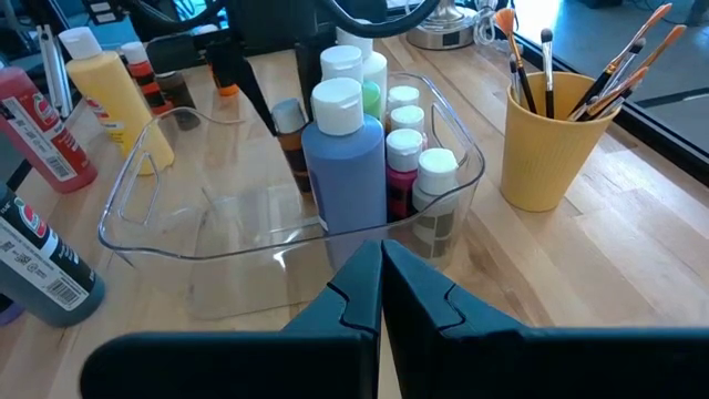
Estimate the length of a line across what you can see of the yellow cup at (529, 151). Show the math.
Actual size ≈ 11.8 cm
Endpoints: (503, 193), (578, 76)
Size in the image = √((578 − 503)² + (193 − 76)²) = 139 px
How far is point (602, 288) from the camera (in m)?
0.28
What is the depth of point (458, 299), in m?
0.07
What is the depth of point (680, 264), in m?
0.28
